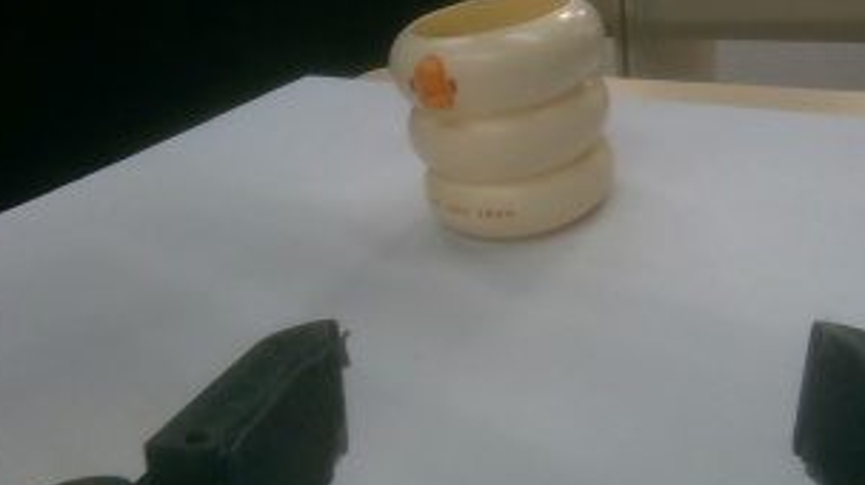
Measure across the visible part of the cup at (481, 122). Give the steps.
Real size ≈ 9.7 cm
Opposite edges: (413, 139), (607, 91)
Size in pixels = √((607 - 413)² + (139 - 91)²) = 200 px
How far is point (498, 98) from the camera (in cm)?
26.8
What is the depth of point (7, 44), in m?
0.543
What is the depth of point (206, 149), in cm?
49.5
